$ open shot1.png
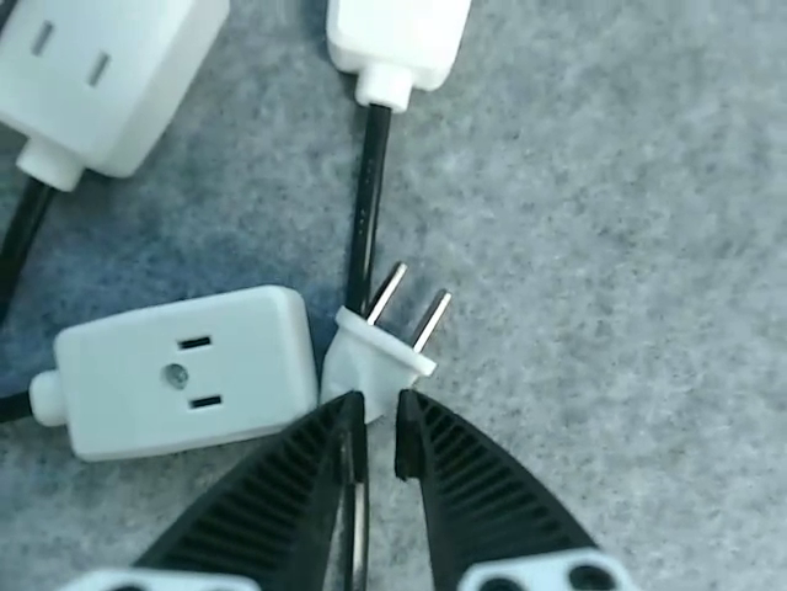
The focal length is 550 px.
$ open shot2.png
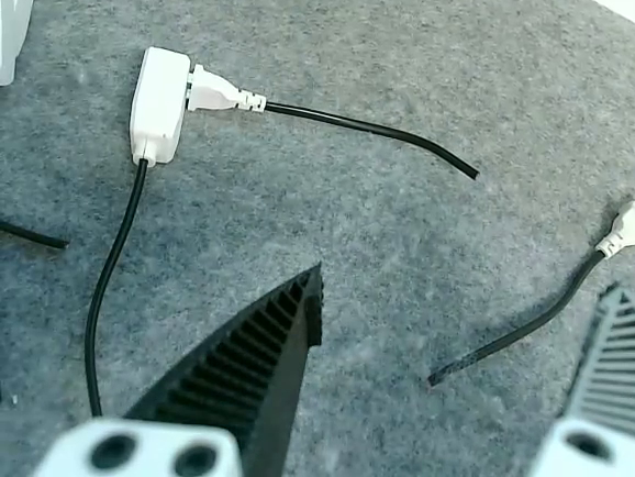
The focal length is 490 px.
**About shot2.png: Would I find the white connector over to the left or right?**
Left.

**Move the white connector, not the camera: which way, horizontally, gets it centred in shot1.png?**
Right.

